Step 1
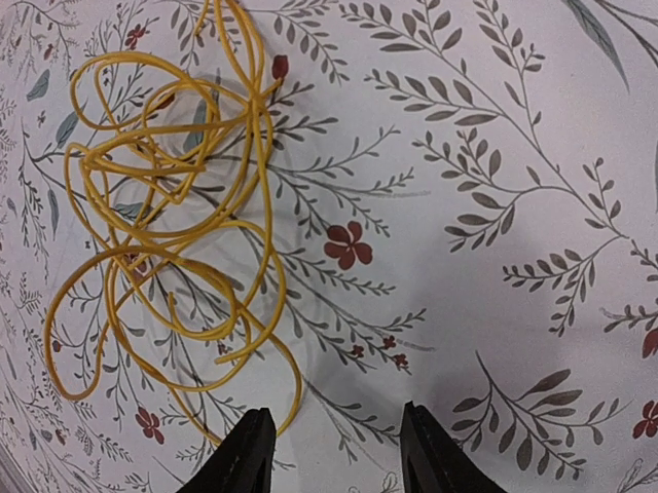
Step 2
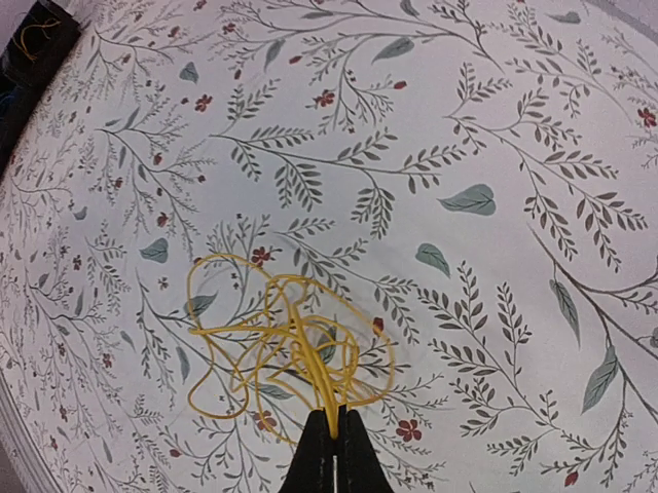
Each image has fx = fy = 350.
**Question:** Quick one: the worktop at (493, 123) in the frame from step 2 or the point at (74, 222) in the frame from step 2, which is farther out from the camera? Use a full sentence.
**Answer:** Of the point at (74, 222) in the frame from step 2 and the worktop at (493, 123) in the frame from step 2, the camera is farther from the point at (74, 222) in the frame from step 2.

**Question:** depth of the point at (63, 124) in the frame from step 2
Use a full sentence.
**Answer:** The distance between the lens and the point at (63, 124) in the frame from step 2 is 34.4 centimetres.

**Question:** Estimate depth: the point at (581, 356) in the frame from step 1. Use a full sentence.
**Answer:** Seen from the camera, the point at (581, 356) in the frame from step 1 lies at a depth of 8.5 centimetres.

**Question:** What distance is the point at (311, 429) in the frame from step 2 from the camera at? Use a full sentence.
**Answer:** The z-distance from the camera to the point at (311, 429) in the frame from step 2 is 8.0 centimetres.

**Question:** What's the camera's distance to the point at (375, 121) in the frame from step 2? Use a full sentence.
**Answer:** Seen from the camera, the point at (375, 121) in the frame from step 2 lies at a depth of 20.9 centimetres.

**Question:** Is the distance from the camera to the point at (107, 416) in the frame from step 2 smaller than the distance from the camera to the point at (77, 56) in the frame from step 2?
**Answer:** Yep

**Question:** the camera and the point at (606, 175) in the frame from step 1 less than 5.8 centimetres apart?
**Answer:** Nope

